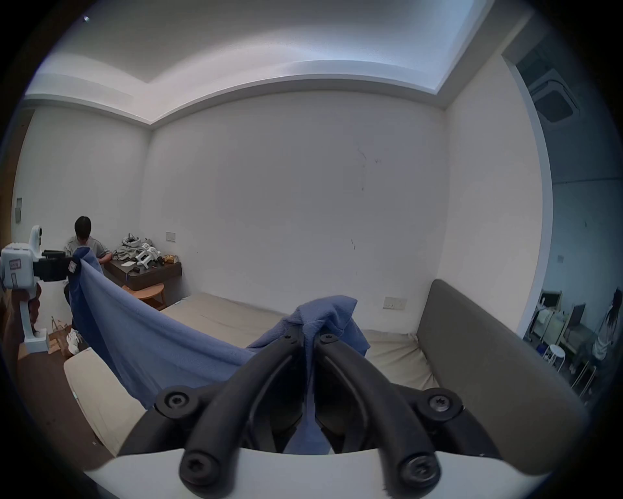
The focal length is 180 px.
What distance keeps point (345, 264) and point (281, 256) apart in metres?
0.471

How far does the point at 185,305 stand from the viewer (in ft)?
4.122

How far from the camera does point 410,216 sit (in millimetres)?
1154

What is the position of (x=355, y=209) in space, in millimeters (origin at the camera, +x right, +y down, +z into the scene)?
(300, -276, 1221)

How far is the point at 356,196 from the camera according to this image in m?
1.208

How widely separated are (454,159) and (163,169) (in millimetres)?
2742

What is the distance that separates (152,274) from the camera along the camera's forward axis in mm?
1224

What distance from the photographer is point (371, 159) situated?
1.149 metres

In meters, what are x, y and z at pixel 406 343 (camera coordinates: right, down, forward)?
(0.696, 0.686, 1.117)

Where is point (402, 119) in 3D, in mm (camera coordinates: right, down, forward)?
(685, -985, 1051)

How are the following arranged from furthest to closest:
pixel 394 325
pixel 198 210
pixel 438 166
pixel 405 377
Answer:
1. pixel 198 210
2. pixel 394 325
3. pixel 438 166
4. pixel 405 377

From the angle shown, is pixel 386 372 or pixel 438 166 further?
pixel 438 166

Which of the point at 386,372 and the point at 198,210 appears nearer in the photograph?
the point at 386,372

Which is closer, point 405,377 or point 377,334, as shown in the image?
point 405,377

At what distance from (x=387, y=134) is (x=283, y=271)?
1.290 m

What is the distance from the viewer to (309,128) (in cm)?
118.8

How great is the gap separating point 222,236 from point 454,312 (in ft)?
5.717

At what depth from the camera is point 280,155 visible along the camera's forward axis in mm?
1257

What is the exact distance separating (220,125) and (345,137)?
3.726 ft

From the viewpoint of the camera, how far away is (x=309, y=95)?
114.3 centimetres

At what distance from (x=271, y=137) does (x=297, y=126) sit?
22.1cm

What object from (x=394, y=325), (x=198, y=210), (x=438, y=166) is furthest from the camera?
(x=198, y=210)

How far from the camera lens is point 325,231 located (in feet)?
4.192
